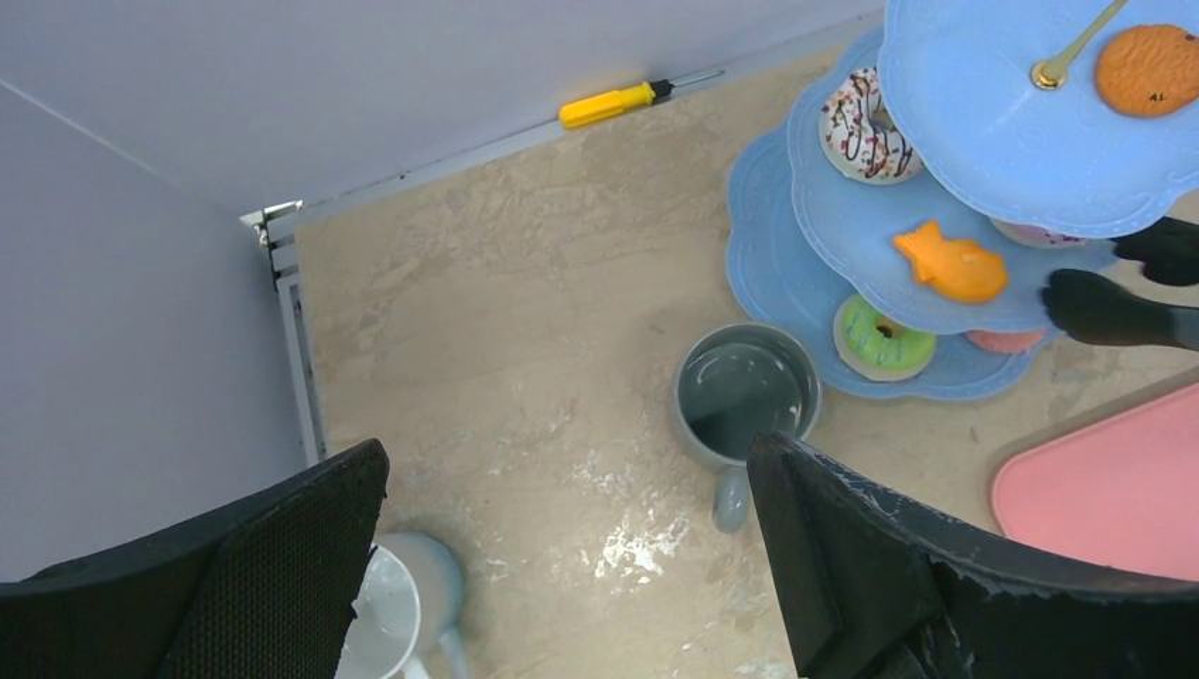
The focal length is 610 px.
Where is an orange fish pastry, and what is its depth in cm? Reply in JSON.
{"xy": [950, 262], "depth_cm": 34.4}
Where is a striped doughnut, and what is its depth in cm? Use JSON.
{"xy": [866, 128], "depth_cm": 34.2}
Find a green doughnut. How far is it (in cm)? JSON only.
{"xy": [880, 337], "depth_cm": 41.1}
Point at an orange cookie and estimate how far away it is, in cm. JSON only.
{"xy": [1148, 68], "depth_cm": 25.6}
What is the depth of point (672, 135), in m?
0.51
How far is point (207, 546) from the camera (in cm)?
8.0
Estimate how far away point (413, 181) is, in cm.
53.5
